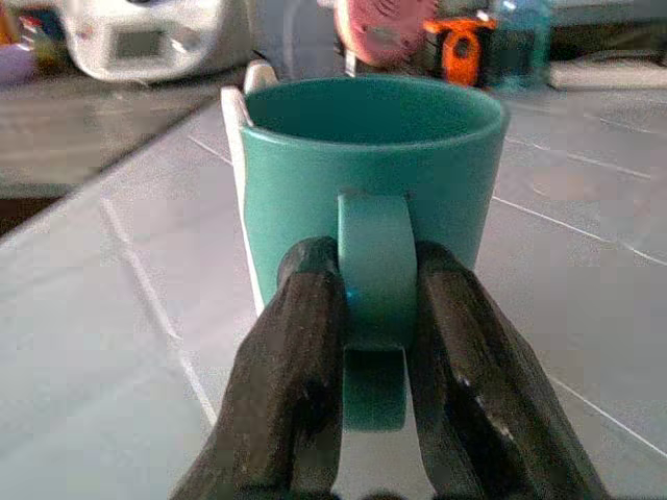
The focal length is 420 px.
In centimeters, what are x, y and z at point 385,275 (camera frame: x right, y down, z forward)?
(0.9, 0.6, 7.8)

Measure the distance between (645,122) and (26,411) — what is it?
50.0 cm

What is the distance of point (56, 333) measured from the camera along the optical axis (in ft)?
0.60

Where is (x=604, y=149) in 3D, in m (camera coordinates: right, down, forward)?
(0.218, -0.077, 0.342)

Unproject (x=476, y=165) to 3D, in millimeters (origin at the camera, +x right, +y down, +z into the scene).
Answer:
(34, -19, 103)

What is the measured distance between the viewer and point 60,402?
0.15m

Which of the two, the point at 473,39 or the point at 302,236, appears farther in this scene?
the point at 473,39

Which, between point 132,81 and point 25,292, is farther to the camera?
point 132,81

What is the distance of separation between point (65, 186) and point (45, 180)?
19 mm

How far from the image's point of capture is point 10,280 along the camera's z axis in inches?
8.87

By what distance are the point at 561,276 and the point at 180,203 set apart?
0.24 metres

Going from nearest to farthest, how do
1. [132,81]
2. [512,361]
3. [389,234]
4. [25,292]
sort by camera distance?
[512,361] → [389,234] → [25,292] → [132,81]

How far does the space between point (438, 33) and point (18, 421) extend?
537mm

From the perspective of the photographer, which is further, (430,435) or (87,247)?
(87,247)

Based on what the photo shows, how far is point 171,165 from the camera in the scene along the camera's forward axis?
37.6 cm

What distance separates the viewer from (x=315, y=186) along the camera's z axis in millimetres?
94

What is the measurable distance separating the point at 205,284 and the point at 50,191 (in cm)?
26.5

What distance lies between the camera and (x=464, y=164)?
0.325ft

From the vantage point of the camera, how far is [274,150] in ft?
0.31

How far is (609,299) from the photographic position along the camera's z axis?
184 mm

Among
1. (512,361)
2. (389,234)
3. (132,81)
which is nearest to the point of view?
(512,361)

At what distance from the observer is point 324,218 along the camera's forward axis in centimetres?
9.7
